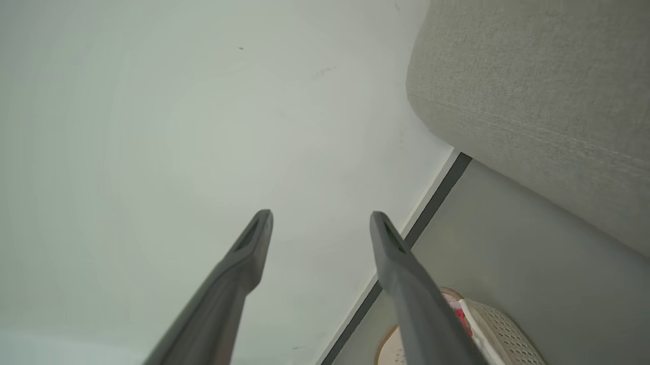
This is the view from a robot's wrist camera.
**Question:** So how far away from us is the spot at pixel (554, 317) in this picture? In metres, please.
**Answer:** Close to 0.383 m.

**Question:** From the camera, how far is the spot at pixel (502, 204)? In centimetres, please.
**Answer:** 52.5 cm from the camera.

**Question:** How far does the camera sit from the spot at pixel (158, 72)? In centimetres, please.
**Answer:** The camera is 46.0 cm from the spot at pixel (158, 72).

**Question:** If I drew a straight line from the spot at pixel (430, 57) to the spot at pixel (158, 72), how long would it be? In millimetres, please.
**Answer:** It comes to 481 mm.

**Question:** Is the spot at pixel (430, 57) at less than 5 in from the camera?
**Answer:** No

